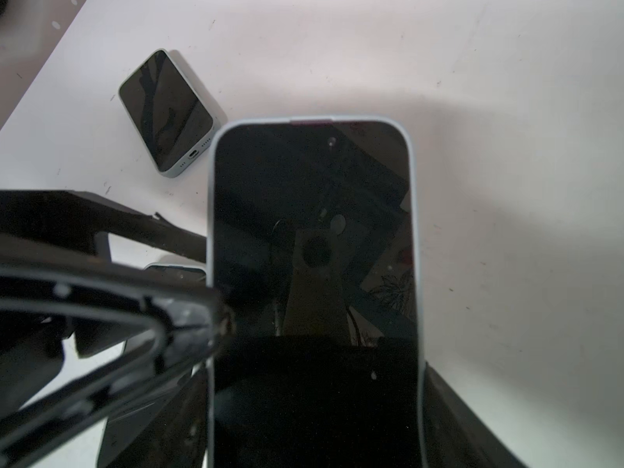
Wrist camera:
Which has the lower depth value, pixel column 466, row 173 or pixel column 397, row 375?
[A] pixel column 466, row 173
[B] pixel column 397, row 375
Answer: B
Is it the case that pixel column 572, row 183 lies farther from the camera than pixel column 374, row 274?
[A] No
[B] Yes
Answer: B
Find out if pixel column 530, row 370 is farther than 20 cm from the camera
[A] No
[B] Yes
Answer: A
